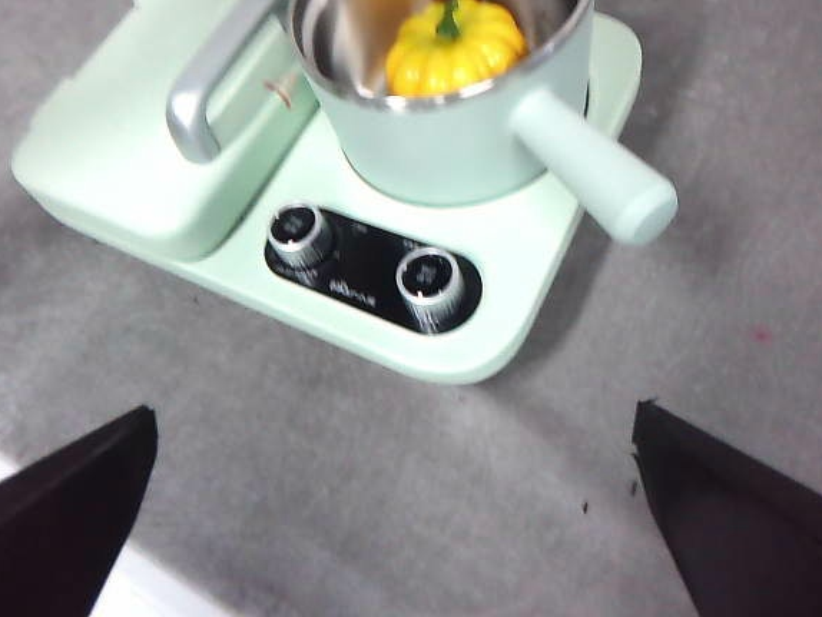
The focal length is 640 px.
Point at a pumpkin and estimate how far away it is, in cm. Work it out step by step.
Pixel: (456, 47)
Edge pixels: (385, 69), (514, 21)
Span in the image = √((514 − 385)² + (69 − 21)²) = 138 px
True span ≈ 7.5 cm
Distance = focal length × true span / span in the image = 640 × 7.5 / 138 = 34.8 cm
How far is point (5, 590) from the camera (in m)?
0.083
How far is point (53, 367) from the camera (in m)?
0.442
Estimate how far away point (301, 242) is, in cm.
35.4
